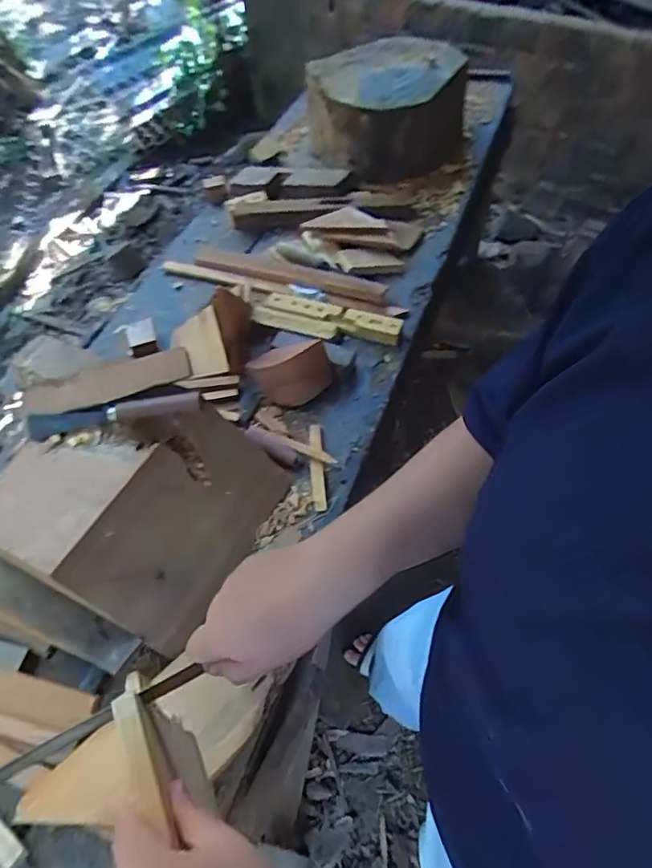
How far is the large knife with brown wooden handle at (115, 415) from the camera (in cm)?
76.7
